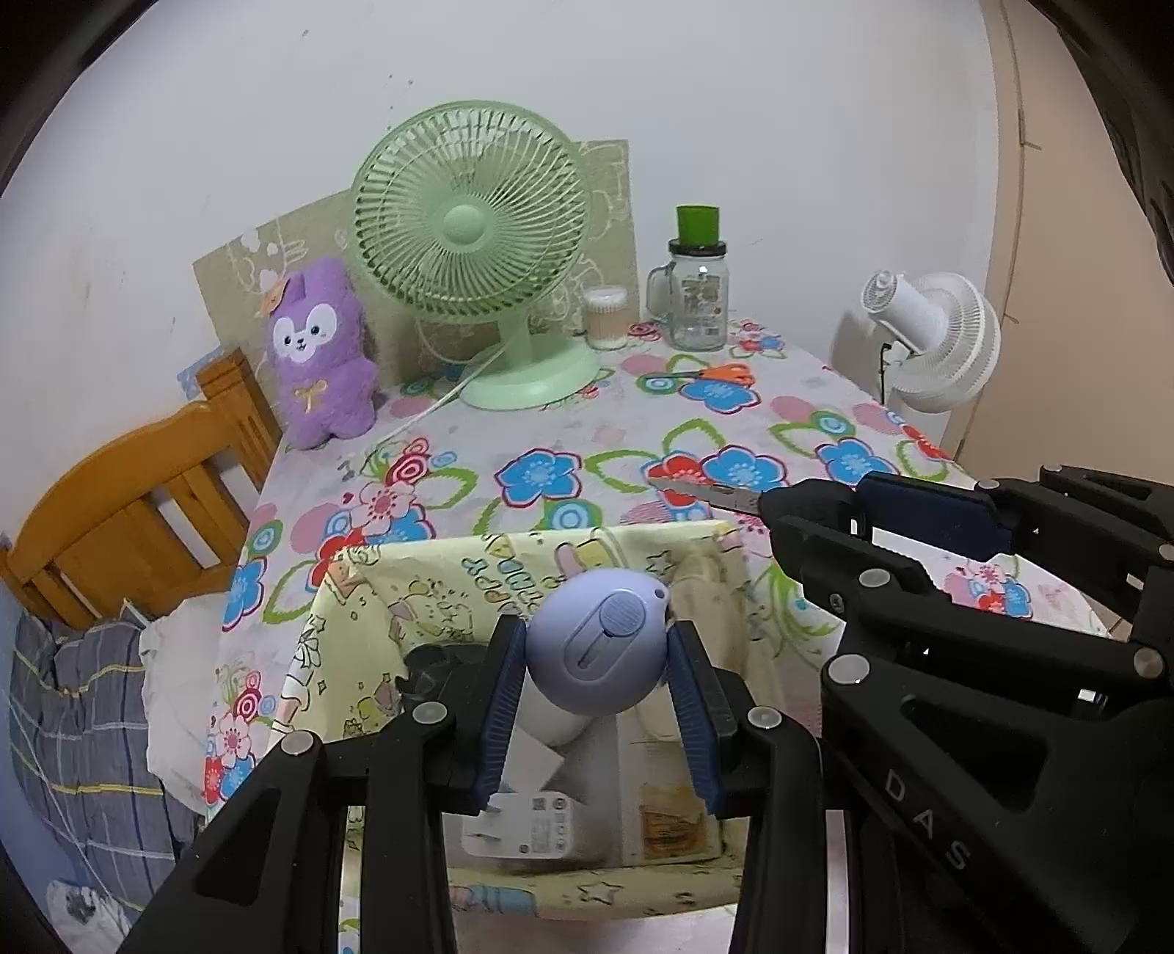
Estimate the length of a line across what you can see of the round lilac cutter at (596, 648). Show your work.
Actual size ~ 4.2 cm
Edges: (593, 718), (600, 568)
Apparent size = sqrt((600 - 593)**2 + (718 - 568)**2) = 150 px
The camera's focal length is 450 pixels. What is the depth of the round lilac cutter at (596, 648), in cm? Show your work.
Distance = focal length * actual size / apparent size = 450 * 4.2 / 150 = 12.6 cm
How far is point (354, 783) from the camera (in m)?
0.063
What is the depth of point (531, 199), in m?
0.303
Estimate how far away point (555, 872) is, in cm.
13.2
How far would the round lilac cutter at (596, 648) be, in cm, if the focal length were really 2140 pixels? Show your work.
Distance = focal length * actual size / apparent size = 2140 * 4.2 / 150 = 59.9 cm
